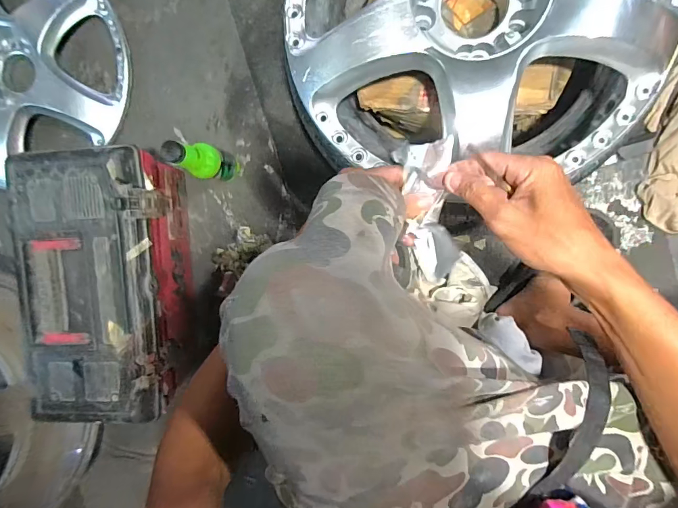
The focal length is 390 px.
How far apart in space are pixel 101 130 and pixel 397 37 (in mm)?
594

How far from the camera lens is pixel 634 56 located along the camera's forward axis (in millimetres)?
428

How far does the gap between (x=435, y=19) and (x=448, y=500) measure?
487mm

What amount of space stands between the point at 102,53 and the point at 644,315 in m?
0.92

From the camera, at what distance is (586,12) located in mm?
481

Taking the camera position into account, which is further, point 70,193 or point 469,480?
point 70,193

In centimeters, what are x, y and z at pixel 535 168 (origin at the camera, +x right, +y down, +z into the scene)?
(15.2, -6.6, 30.4)

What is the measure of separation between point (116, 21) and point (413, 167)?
2.289 ft

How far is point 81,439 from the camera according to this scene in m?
0.75

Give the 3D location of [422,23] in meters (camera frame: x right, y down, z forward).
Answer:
(0.103, -0.284, 0.482)

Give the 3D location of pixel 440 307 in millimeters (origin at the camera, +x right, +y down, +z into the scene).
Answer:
(163, 87, 632)

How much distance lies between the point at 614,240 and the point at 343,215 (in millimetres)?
612

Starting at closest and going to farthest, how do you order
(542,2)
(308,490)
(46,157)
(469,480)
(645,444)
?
1. (308,490)
2. (469,480)
3. (645,444)
4. (542,2)
5. (46,157)

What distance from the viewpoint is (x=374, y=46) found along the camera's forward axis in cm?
43.4

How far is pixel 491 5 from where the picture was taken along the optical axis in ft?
1.59

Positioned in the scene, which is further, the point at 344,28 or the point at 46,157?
the point at 46,157

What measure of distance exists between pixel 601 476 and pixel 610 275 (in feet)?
0.63

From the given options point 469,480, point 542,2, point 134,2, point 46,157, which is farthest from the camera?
point 134,2

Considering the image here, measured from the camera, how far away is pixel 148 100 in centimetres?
74.2

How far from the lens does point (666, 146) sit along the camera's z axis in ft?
2.08

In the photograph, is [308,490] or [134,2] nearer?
[308,490]

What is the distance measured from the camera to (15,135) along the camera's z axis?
0.72 meters

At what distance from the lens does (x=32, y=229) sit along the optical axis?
563 millimetres
